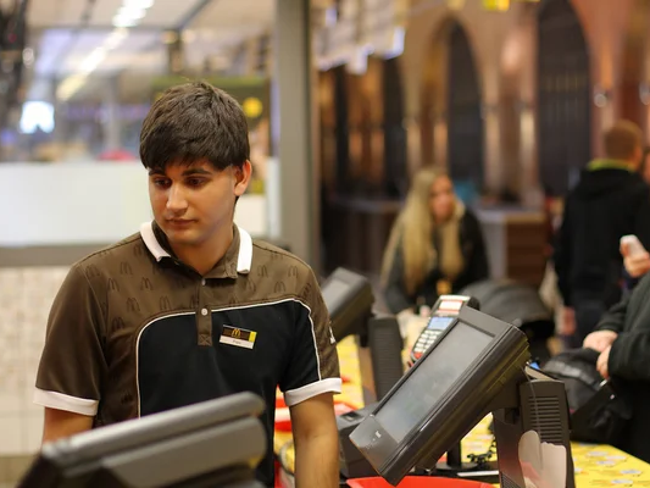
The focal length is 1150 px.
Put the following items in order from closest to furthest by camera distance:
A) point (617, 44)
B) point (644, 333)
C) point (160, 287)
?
1. point (160, 287)
2. point (644, 333)
3. point (617, 44)

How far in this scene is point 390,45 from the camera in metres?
8.15

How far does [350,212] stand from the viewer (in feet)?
60.2

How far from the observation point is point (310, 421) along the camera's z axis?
6.74 ft

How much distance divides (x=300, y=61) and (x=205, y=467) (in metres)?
5.36

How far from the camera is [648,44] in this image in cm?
1166

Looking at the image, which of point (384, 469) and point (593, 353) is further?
point (593, 353)

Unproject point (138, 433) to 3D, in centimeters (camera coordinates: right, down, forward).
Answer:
(-17, 17, 105)

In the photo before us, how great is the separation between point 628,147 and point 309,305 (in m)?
4.73

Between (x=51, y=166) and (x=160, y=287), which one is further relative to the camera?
(x=51, y=166)

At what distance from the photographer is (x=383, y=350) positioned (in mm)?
3268

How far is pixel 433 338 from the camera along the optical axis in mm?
2779

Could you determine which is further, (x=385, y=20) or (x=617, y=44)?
(x=617, y=44)

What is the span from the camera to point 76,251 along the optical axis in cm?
618

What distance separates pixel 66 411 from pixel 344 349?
2.91 m

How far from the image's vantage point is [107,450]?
103 cm

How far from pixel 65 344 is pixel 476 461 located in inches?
49.6

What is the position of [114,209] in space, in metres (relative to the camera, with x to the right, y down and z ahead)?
(-1.15, -0.19, 6.28)

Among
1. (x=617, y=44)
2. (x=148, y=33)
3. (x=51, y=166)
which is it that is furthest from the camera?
(x=617, y=44)

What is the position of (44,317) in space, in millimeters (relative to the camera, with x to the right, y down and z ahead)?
(-1472, 387, 6064)

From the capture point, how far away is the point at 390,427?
2.26m

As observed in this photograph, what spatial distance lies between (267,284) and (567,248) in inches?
198

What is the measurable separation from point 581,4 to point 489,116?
2.72 metres
